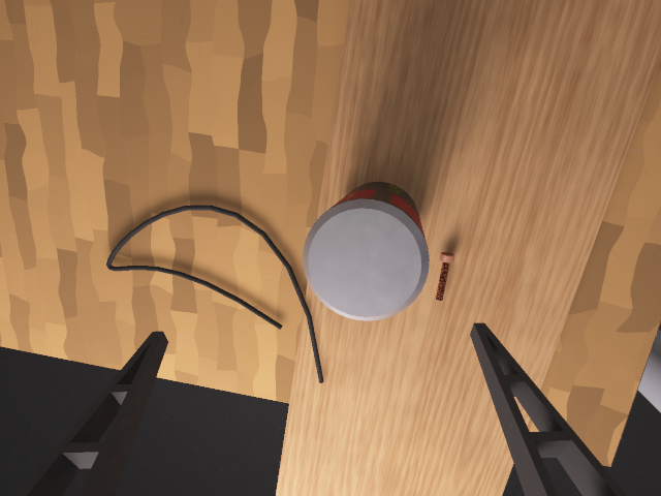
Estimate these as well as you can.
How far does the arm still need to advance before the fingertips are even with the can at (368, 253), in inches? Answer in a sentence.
Along where the gripper points, the separation between its tips and the can at (368, 253) is 2.6 in.
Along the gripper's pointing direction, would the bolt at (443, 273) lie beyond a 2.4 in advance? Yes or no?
Yes
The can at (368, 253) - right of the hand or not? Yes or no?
Yes
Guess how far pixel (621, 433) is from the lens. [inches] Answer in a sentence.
Pixel (621, 433) has a depth from the camera of 12.5 in.
